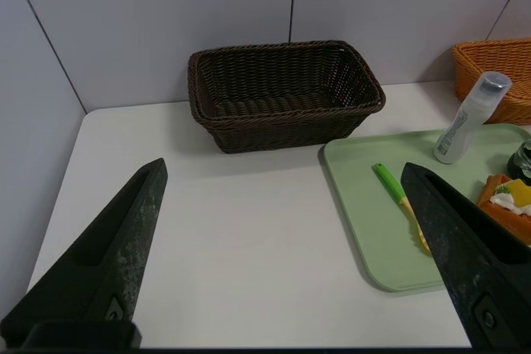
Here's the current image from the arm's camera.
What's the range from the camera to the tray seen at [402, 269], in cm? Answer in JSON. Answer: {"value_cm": 40.1}
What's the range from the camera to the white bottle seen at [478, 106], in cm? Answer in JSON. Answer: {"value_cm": 43.1}
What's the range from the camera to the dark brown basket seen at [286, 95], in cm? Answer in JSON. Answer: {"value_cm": 62.7}
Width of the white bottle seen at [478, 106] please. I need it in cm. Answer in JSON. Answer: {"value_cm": 3.6}
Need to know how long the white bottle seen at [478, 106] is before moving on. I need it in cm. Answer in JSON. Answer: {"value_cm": 15.1}
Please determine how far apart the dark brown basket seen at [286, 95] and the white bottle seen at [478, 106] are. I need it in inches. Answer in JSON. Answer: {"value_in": 12.7}
